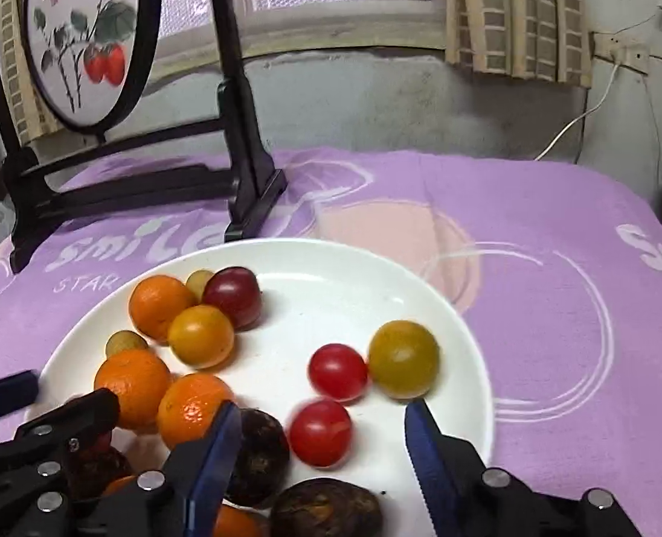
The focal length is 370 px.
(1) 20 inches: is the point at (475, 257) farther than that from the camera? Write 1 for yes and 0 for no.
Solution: 0
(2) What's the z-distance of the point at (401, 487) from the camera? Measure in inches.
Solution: 5.6
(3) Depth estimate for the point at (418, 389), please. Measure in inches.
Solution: 6.6
